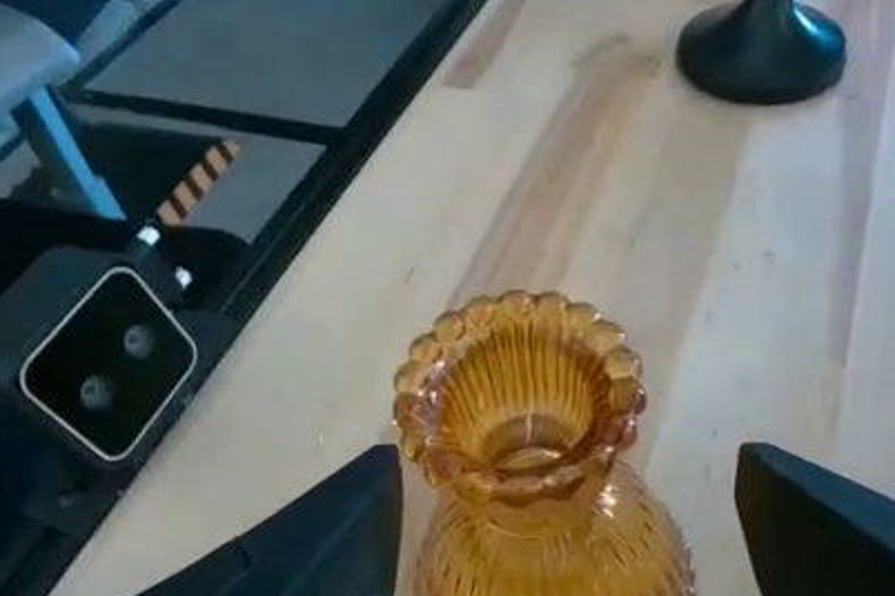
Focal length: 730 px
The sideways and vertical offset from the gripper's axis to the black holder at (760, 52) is 0.085 metres to the right and 0.071 metres up.
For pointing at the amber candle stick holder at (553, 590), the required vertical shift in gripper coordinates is down.
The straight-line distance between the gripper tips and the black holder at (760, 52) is 0.243 metres.
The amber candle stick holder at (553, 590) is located 0.047 metres from the end effector's fingertips.
